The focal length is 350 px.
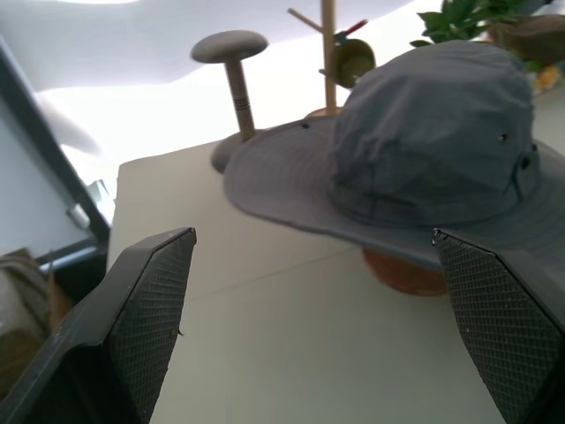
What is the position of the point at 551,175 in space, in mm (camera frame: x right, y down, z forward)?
(197, -28, 252)

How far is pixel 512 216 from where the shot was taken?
0.23m

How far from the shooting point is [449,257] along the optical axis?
97 mm

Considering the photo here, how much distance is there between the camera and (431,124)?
214 mm

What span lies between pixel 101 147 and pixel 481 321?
0.90 metres

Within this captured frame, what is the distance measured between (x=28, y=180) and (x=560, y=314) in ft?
3.22

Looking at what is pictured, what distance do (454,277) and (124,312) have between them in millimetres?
82

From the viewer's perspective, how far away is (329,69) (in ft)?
1.79

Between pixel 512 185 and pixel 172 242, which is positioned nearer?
pixel 172 242

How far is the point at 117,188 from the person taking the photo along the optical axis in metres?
0.62

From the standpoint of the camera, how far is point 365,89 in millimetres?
255

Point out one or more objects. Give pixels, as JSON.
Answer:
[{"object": "hat stand", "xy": [402, 269]}]

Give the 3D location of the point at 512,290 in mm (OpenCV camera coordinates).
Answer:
(47, 16, 71)

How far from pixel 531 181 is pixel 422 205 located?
0.08 metres

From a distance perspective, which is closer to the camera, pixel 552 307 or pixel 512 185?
pixel 552 307

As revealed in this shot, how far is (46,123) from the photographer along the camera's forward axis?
75.1 centimetres

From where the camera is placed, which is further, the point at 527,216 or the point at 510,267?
the point at 527,216

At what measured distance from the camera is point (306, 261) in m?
0.40
